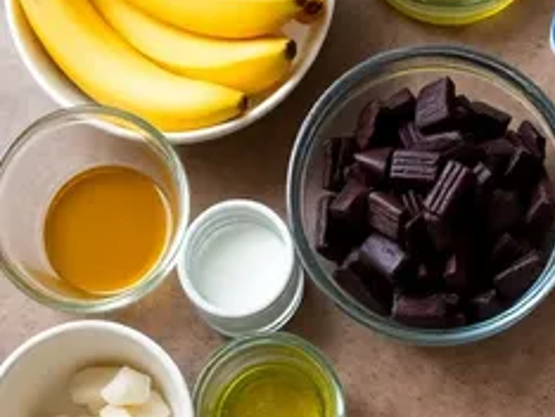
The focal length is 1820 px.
<question>If I'm looking through this camera, how far away is the glass bowl of chocolate near (435, 195)?</question>
<answer>91.3 cm</answer>
